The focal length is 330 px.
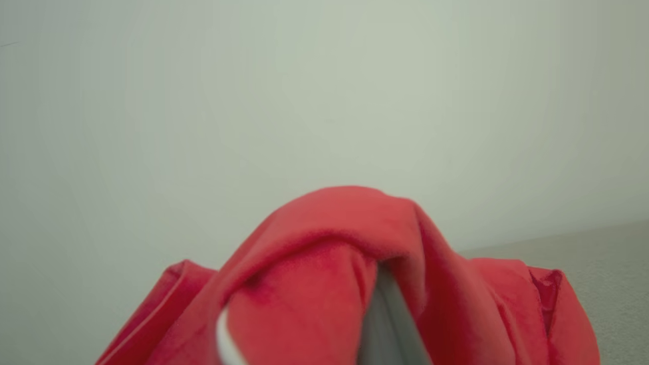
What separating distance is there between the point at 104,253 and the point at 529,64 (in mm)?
1069

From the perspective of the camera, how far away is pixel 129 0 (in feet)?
2.275

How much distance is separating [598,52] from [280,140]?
73.4 cm

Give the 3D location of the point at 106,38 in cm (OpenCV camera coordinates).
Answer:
(-44.1, -28.9, 70.2)

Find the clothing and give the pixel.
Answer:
[298, 334]

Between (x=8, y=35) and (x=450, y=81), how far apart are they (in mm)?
923

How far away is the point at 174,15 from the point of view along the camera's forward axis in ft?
2.303

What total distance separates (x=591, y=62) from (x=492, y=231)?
0.432m

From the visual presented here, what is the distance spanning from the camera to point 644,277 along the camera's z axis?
0.465m

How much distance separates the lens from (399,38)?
72.7 centimetres

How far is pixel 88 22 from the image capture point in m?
0.696

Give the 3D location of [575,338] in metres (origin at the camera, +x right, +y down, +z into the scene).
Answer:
(0.191, 0.117, 0.231)

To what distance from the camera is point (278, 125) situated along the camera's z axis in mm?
746

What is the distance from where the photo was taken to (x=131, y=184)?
0.753 metres

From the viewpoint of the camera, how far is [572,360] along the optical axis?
22.2cm
